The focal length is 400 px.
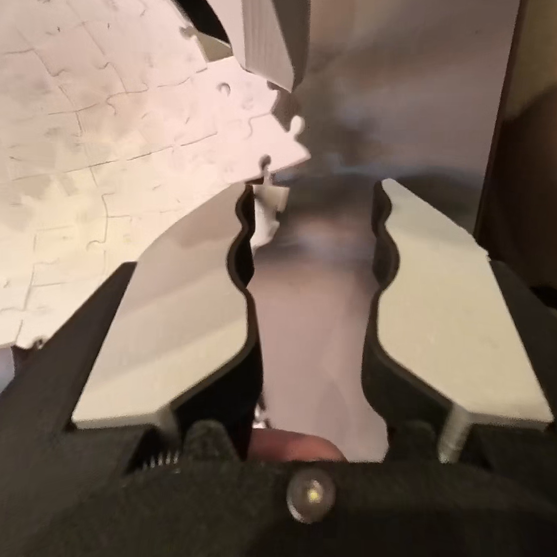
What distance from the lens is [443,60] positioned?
4.61 inches

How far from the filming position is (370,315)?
79 millimetres

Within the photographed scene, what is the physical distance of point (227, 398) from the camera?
75mm

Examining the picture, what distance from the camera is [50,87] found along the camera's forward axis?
153 millimetres

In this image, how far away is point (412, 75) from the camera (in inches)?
4.85

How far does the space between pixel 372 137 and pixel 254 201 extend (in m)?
0.050

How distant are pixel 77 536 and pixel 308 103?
13.8cm

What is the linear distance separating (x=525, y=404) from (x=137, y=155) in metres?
0.162

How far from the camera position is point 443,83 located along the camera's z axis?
4.69 inches

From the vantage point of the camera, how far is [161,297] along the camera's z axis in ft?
0.282

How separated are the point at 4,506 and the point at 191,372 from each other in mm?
27

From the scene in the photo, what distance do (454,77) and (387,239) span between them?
6.7 cm

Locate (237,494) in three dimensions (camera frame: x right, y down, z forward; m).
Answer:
(-0.004, 0.025, 0.054)

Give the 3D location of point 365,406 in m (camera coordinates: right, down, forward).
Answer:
(0.036, 0.048, 0.166)

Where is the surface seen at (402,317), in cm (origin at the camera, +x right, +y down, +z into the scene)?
(2.5, 0.7, 7.8)

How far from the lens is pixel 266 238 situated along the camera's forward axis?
0.455ft

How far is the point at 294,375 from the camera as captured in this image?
180mm
